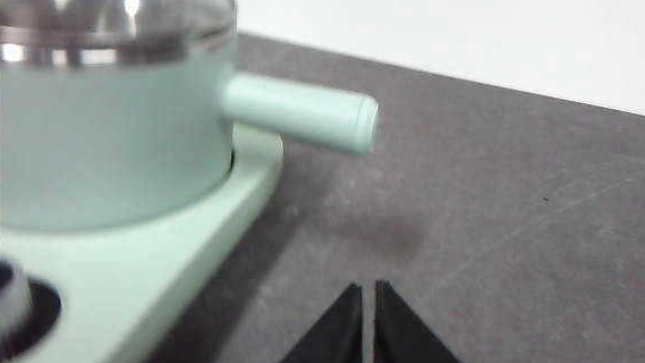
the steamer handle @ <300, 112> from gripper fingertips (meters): 0.15
